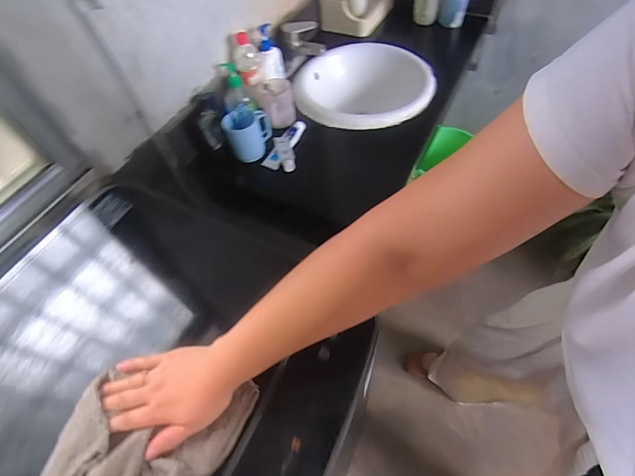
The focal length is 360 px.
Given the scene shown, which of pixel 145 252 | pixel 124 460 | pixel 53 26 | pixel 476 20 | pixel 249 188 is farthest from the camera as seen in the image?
pixel 476 20

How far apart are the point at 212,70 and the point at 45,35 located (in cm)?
41.3

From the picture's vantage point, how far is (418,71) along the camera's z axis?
1157mm

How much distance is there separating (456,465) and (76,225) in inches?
51.58

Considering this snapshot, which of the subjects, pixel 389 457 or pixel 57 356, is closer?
pixel 57 356

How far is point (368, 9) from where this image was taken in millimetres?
1242

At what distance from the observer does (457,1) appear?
1129 mm

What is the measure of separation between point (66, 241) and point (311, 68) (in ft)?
2.778

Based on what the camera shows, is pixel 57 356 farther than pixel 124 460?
Yes

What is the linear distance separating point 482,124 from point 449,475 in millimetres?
1279

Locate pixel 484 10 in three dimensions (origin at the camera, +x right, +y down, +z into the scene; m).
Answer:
(0.548, -0.750, 1.177)

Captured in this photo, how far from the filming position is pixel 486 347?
2.519 feet

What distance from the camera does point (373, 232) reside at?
0.302 metres

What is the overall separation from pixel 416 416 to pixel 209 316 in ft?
2.747

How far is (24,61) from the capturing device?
567 mm

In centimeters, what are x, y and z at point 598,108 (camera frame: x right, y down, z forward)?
(16.5, -7.6, 21.0)

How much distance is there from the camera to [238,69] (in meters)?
0.946

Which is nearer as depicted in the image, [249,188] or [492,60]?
[249,188]

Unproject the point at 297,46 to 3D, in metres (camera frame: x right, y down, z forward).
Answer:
(-0.062, -0.592, 1.105)

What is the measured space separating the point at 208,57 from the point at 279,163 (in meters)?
0.324

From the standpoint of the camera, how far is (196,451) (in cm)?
38.5

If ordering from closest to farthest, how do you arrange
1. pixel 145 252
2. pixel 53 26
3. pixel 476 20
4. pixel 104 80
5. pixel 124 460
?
pixel 124 460, pixel 53 26, pixel 104 80, pixel 145 252, pixel 476 20

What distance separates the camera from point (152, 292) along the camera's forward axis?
4.336 ft
